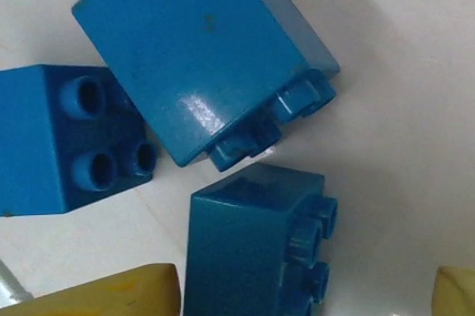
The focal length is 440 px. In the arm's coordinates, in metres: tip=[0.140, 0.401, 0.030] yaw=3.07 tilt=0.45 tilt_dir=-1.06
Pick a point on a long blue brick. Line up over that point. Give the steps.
Long blue brick: at (246, 292)
Going straight down, the gripper lands at: (308, 286)
Gap right in the picture: about -0.008 m
Gap up in the picture: about 0.004 m
Picture right, in the arm's axes = (cos(yaw), sin(yaw)) = (cos(3.07), sin(3.07)) = (-0.997, 0.072)
Picture up, in the arm's axes = (-sin(yaw), cos(yaw)) = (-0.072, -0.997)
Move = gap right * picture right + gap up * picture up = -0.008 * (-0.997, 0.072) + 0.004 * (-0.072, -0.997) = (0.008, -0.005) m
Target = tip + move = (0.140, 0.401) + (0.008, -0.005) = (0.148, 0.396) m
Distance to move = sqrt(0.008^2 + (-0.005)^2) = 0.009 m
Lined up to begin with (within 0.02 m)? 0.009 < 0.02, so yes
